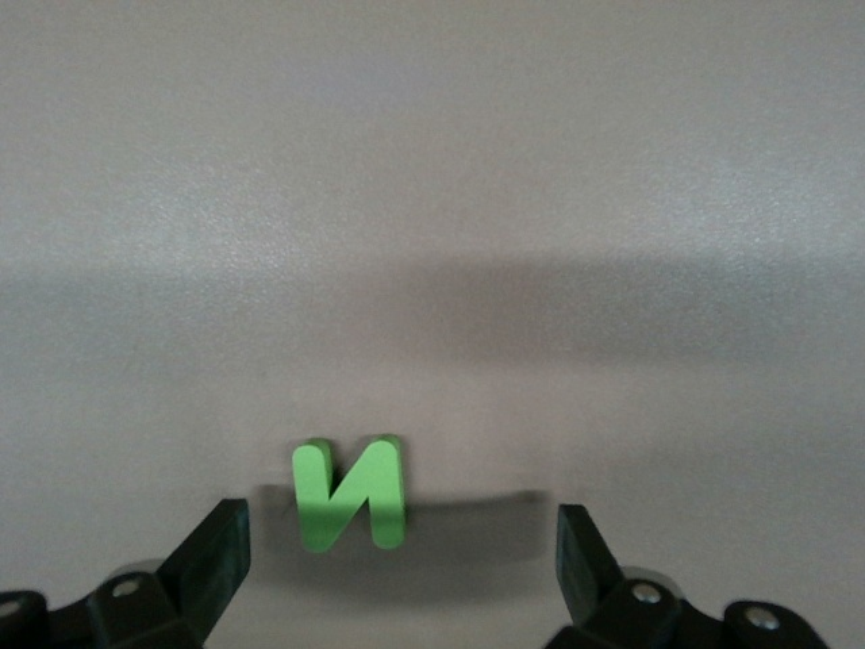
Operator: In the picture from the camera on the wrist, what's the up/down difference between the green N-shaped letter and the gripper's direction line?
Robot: up by 0.5 inches
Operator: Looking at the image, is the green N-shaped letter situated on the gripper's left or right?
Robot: left
